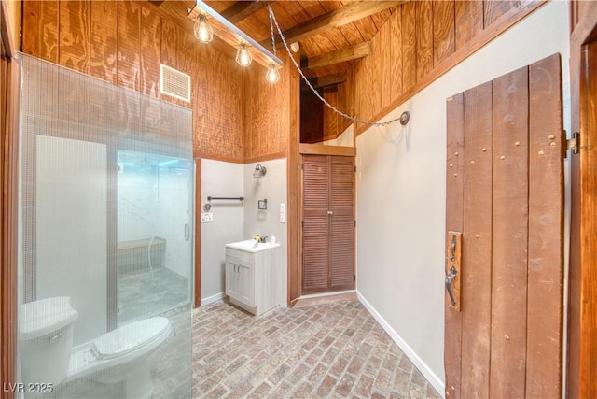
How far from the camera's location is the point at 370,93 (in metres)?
2.73

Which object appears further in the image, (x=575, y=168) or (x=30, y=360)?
(x=30, y=360)

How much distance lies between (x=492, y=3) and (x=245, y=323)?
3.38 meters

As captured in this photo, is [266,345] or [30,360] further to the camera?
[266,345]

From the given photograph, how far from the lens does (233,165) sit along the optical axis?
3279mm

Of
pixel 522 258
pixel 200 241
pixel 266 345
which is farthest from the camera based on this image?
pixel 200 241

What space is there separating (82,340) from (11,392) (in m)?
0.35

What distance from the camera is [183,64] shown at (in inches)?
106

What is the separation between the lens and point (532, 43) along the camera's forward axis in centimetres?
104

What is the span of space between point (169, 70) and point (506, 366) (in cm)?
382

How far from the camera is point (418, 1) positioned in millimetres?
1851

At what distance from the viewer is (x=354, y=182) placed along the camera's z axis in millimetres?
3186

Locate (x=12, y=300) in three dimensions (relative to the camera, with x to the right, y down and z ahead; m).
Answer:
(-1.25, 0.44, 0.91)

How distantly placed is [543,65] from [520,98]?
0.13m

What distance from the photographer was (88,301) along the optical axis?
130cm

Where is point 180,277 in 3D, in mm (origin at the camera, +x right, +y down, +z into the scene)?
(-1007, 661, 1783)

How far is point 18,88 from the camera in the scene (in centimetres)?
97

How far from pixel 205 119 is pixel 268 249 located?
201 centimetres

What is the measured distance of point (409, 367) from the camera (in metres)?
1.79

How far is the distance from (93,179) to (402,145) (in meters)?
2.46

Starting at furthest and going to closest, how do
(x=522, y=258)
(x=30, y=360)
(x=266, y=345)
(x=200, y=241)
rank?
1. (x=200, y=241)
2. (x=266, y=345)
3. (x=30, y=360)
4. (x=522, y=258)

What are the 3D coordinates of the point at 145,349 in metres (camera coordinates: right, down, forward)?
(-1.04, 1.02, 1.42)

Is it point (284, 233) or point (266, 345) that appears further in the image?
point (284, 233)
